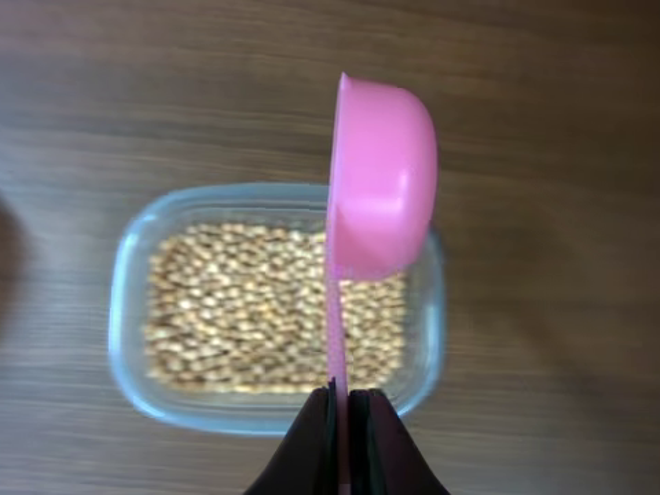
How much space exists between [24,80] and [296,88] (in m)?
0.18

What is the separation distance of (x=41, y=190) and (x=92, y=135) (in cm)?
4.8

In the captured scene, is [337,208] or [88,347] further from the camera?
[88,347]

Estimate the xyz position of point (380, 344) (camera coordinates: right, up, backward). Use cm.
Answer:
(2.9, -5.5, -25.2)

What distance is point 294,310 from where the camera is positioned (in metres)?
0.26

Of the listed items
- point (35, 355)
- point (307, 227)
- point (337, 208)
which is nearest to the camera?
point (337, 208)

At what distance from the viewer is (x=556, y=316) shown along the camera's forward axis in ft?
0.96

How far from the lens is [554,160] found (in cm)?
31.3

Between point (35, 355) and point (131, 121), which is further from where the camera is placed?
point (131, 121)

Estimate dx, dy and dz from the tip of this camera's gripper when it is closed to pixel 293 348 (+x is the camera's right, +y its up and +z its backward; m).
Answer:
(-0.024, -0.022, -0.156)

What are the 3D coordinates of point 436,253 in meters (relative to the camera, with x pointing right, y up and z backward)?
(0.055, -0.003, -0.227)

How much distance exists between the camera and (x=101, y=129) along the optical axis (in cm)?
30.3

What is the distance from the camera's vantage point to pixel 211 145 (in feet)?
1.00

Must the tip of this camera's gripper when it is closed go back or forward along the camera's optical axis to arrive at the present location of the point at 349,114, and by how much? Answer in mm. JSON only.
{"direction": "forward", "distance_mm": 39}

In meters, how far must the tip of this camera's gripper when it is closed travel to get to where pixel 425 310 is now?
0.14

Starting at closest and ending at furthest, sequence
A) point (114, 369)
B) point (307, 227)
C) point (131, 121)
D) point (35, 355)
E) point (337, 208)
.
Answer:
point (337, 208) → point (114, 369) → point (307, 227) → point (35, 355) → point (131, 121)

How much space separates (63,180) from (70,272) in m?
0.06

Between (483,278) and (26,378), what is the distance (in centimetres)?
29.3

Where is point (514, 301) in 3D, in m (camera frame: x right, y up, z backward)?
(0.125, -0.037, -0.294)

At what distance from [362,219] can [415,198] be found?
0.057 feet

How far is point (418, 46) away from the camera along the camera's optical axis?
323mm

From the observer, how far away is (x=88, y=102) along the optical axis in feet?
1.00

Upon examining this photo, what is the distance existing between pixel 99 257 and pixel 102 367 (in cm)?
6.8

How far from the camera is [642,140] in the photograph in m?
0.32

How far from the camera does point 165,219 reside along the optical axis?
0.22 meters

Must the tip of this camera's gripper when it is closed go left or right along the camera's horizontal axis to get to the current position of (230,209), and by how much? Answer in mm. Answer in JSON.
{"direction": "left", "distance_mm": 55}

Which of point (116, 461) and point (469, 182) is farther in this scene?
point (469, 182)
